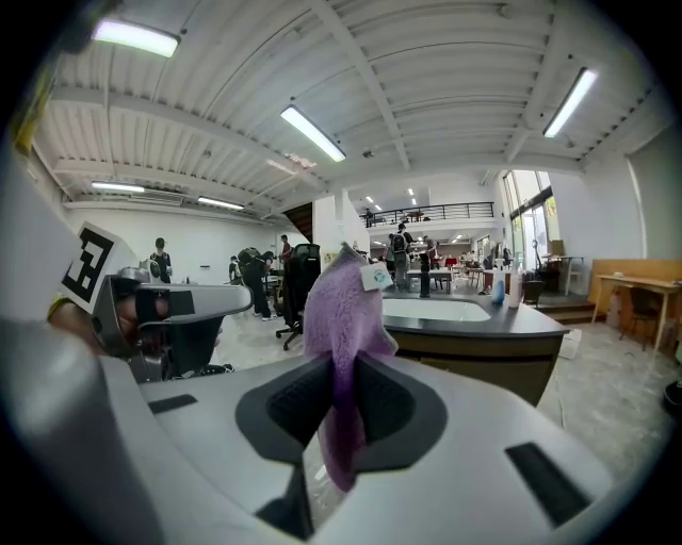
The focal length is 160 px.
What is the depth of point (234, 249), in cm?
443.7
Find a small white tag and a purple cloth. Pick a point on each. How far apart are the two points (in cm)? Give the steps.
Small white tag: pixel (375, 275), depth: about 11.3 cm
Purple cloth: pixel (344, 320), depth: about 10.2 cm
Gap in the image plane: about 3.7 cm
Depth gap = 11.3 - 10.2 = 1.1 cm
Total distance = sqrt(gap in the image plane^2 + depth gap^2) = sqrt(3.7^2 + 1.1^2) = 3.9 cm
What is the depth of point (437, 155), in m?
2.377
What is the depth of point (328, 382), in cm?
9.3
